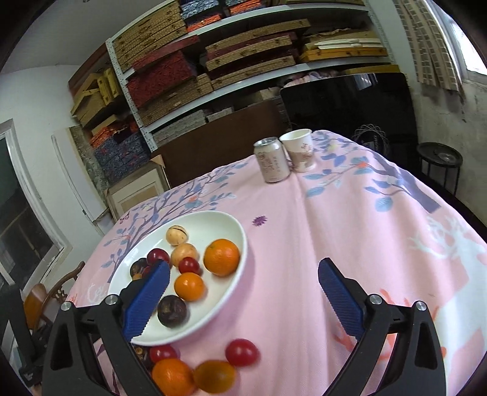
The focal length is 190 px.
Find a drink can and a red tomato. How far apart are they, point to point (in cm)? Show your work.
Drink can: pixel (271, 164), depth ≈ 38.6 cm
Red tomato: pixel (242, 353), depth ≈ 12.7 cm
Difference in the image plane ≈ 22.5 cm
Depth difference = 38.6 − 12.7 = 25.9 cm
Total distance = √(difference in the image plane² + depth difference²) = √(22.5² + 25.9²) = 34.3 cm
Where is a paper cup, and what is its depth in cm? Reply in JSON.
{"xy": [300, 149], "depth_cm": 36.7}
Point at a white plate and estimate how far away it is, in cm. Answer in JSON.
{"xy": [215, 291], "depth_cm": 21.5}
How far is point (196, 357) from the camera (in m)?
0.151
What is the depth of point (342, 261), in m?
0.182
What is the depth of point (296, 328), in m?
0.147
